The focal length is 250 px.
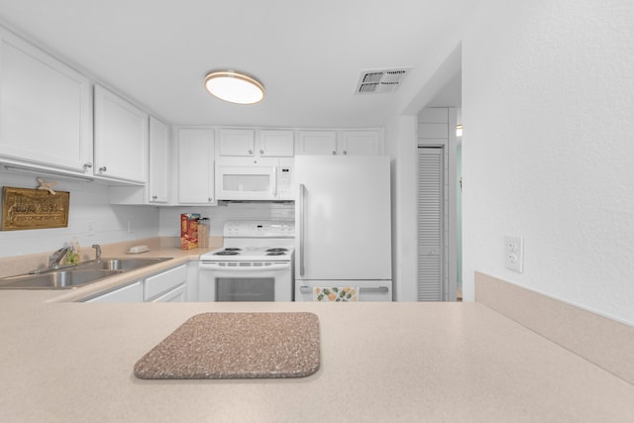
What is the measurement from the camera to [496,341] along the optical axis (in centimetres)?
64

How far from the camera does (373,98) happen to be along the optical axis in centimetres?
203

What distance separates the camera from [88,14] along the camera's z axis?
1173 mm

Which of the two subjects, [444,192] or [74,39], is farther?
[444,192]

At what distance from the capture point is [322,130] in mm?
2668

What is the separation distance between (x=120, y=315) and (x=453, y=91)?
8.40 feet

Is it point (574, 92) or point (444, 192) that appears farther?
point (444, 192)

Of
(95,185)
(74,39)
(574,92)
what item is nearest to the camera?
(574,92)

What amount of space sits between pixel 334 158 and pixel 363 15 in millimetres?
1098

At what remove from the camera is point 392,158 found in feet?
7.72

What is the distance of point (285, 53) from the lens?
1460 millimetres

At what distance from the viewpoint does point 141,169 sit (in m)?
2.21

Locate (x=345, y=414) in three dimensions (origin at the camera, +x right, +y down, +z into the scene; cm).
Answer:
(5, 33, 40)

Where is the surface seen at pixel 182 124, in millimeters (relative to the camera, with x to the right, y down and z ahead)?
(-1408, -915, 2617)

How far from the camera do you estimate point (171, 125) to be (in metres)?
2.63

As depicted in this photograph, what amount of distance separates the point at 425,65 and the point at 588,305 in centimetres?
147

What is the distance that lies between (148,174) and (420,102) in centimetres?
240

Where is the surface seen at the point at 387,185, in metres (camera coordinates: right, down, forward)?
(0.62, -0.22, 2.17)

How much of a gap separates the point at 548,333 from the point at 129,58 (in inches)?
90.8

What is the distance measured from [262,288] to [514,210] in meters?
1.94

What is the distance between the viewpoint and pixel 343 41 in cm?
135

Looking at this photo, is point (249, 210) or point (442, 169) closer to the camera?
point (442, 169)

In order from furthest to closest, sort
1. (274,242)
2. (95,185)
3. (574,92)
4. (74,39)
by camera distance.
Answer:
1. (274,242)
2. (95,185)
3. (74,39)
4. (574,92)
